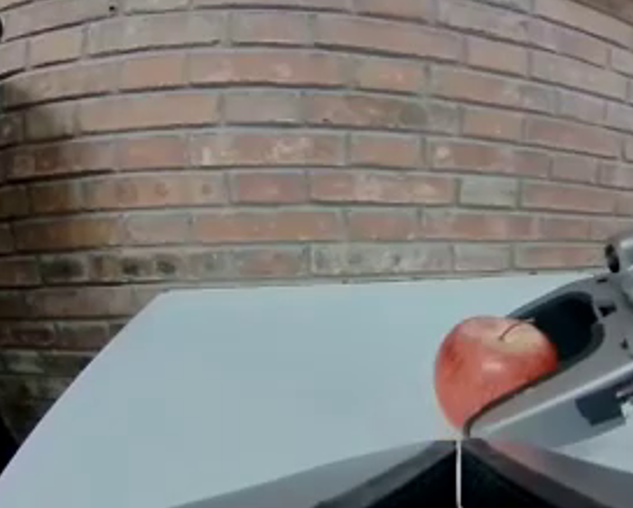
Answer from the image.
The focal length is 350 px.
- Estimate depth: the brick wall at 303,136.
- I'd estimate 55.0 cm.
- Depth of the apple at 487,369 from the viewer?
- 16.1 cm from the camera.
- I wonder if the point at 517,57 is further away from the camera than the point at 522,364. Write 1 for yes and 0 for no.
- 1
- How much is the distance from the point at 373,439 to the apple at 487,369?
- Best guess: 13.7 cm.
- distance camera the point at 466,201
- It's about 56.2 cm away.
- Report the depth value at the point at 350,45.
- 51.3 cm from the camera.
